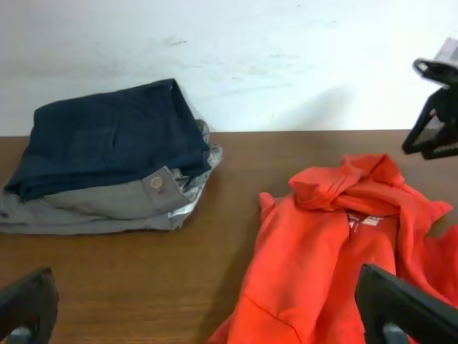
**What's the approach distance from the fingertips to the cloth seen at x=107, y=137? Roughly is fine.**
Around 35cm to go.

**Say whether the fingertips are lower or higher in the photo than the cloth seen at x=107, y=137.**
The fingertips are lower in the photo.

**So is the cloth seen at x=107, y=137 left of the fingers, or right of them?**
I'd say left.

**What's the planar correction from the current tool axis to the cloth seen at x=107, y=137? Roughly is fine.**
Go 14cm to the left and 8cm down.

